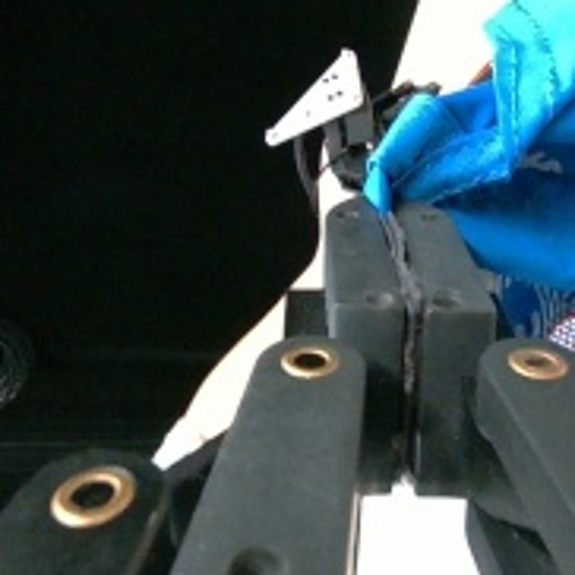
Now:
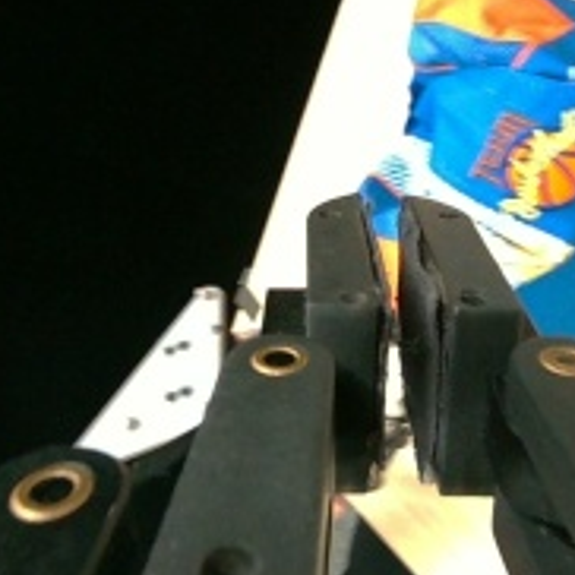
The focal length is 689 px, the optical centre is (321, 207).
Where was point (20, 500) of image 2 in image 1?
on the gripper
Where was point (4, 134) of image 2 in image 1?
[142, 19]
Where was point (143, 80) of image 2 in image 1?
out of view
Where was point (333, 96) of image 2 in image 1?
out of view
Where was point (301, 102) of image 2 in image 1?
out of view
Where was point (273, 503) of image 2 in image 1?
on the gripper
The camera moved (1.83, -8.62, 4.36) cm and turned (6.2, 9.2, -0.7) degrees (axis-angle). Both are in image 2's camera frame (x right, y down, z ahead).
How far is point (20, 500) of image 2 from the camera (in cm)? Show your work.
In image 1: it moves with the camera, so can't triangulate
Depth by eye ≈ 5.5 cm
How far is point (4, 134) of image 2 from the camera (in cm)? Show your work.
In image 1: (142, 19)
Lens distortion: small
Corrected for the turn = (142, 19) rotated by (-6.2, -9.2, 0.7) degrees = (26, 86)
Shift in y = 86 - 134 = -48 px
Pixels from centre = 86 - 207 = -121 px
Depth = (focal length * move down - pixels from centre * move ahead) / shift = (689 * (-8.62) - (-121) * 4.36) / (-48) = (-5939.18 - (-527.56)) / (-48) = -5411.62 / (-48) = 112.7 cm
